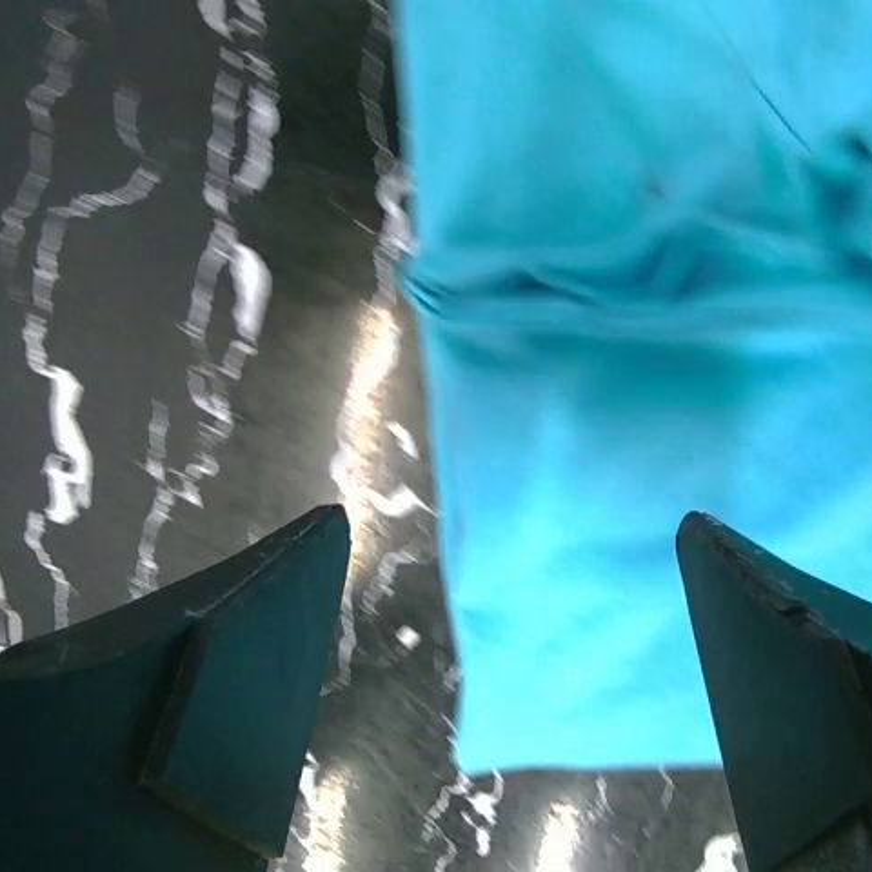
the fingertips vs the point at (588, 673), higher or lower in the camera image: Higher.
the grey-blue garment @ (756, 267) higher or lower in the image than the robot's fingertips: Higher.
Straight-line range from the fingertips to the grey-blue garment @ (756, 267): 9.1 centimetres.
